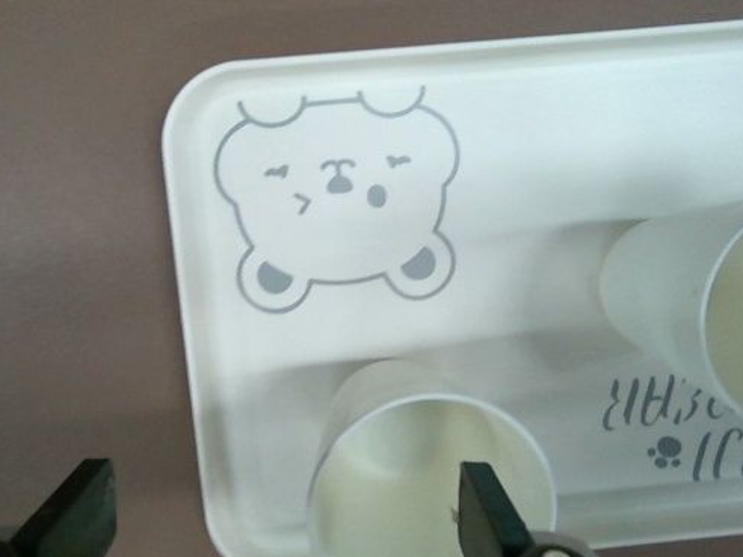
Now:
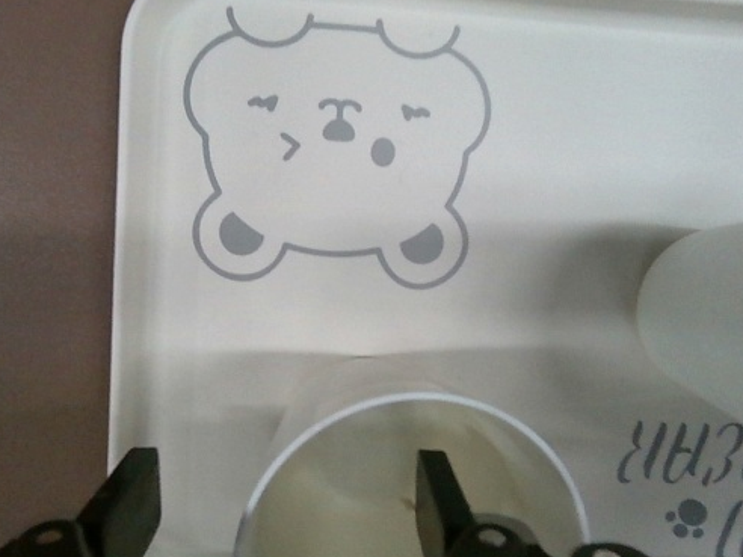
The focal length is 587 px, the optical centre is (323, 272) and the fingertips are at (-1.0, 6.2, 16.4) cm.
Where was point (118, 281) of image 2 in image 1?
[187, 326]
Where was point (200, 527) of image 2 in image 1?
[275, 506]
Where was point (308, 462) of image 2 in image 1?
[352, 451]
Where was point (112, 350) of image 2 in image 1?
[190, 379]
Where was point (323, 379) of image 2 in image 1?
[355, 383]
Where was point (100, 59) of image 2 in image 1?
[146, 158]
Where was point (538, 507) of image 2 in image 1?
[530, 480]
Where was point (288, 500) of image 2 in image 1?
[340, 479]
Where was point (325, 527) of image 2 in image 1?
[372, 495]
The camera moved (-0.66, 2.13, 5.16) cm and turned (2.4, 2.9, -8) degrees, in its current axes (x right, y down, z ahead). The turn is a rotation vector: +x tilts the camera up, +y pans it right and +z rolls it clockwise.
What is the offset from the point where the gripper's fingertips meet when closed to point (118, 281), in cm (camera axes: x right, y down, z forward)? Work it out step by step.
Same point in image 1: (187, 326)
Lens distortion: small
With the camera's turn undone = (187, 326) rotated by (-2.4, -2.9, 8) degrees = (147, 330)
Shift in y = 330 - 281 = 49 px
Pixels from centre = 330 - 272 = 58 px
Depth = (focal length × move down - pixels from centre × move ahead) / shift = (587 × 2.13 - 58 × 5.16) / 49 = (1250.31 - 299.28) / 49 = 951.03 / 49 = 19.4 cm
Right of the camera = (x - centre x) × depth / focal length = (118 - 323) × 19.4 / 587 = -6.8 cm
Down from the camera = (y - centre y) × depth / focal length = (281 - 272) × 19.4 / 587 = 0.3 cm
From the fingertips = (right, down, depth) - fingertips = (-6.8, 0.3, 19.4) - (-1.0, 6.2, 16.4) = (-5.8, -5.9, 3.0) cm
Is that point where the fingertips would close? no
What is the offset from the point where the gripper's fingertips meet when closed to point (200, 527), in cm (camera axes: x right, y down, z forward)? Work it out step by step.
Same point in image 1: (275, 506)
Lens distortion: small
With the camera's turn undone = (275, 506) rotated by (-2.4, -2.9, 8) degrees = (209, 525)
Shift in x = 209 - 200 = 9 px, too small to triangulate
Depth by eye ≈ 20.1 cm
Right of the camera = (x - centre x) × depth / focal length = (200 - 323) × 20.1 / 587 = -4.2 cm
Down from the camera = (y - centre y) × depth / focal length = (527 - 272) × 20.1 / 587 = 8.7 cm
From the fingertips = (right, down, depth) - fingertips = (-4.2, 8.7, 20.1) - (-1.0, 6.2, 16.4) = (-3.2, 2.5, 3.7) cm
Is that point where the fingertips would close? no
